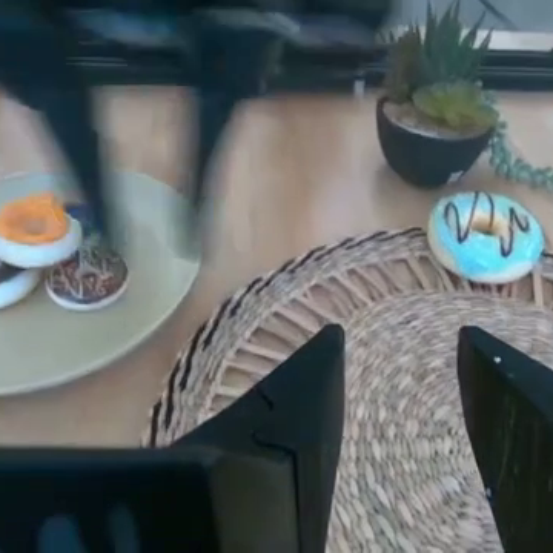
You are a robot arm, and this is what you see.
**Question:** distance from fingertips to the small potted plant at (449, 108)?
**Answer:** 334 millimeters

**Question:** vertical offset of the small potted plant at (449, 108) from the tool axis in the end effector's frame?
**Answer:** up: 42 millimeters

